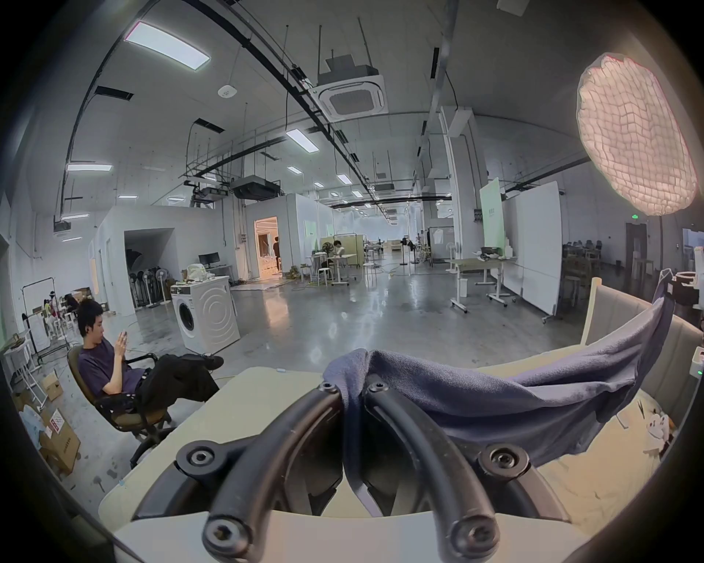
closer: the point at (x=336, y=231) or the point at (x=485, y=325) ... The point at (x=485, y=325)
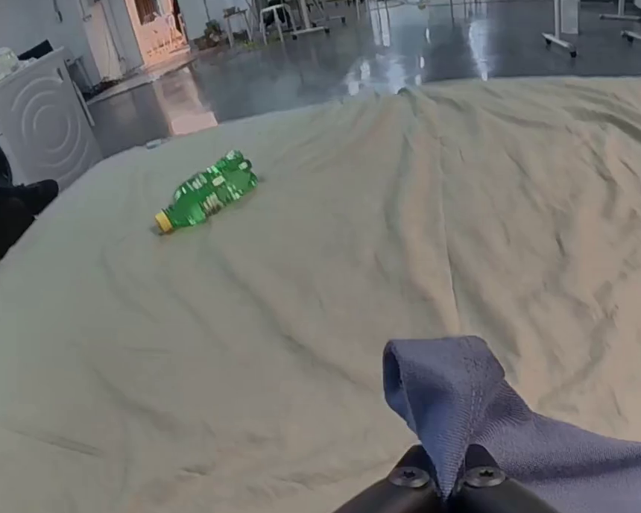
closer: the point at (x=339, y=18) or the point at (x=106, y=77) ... The point at (x=339, y=18)
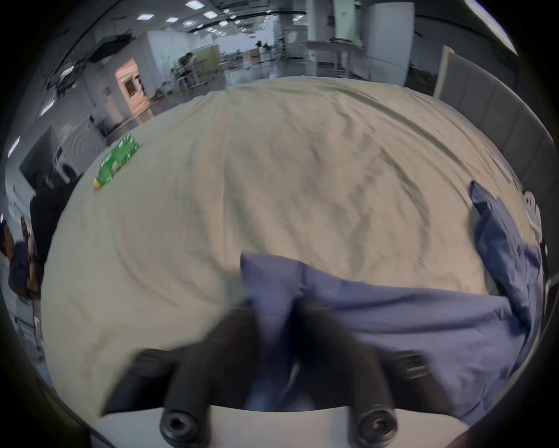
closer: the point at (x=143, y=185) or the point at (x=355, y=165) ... The point at (x=355, y=165)
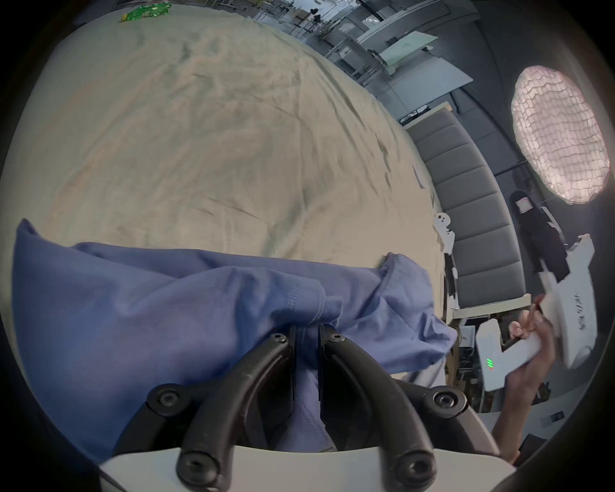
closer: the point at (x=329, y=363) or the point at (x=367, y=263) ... The point at (x=329, y=363)
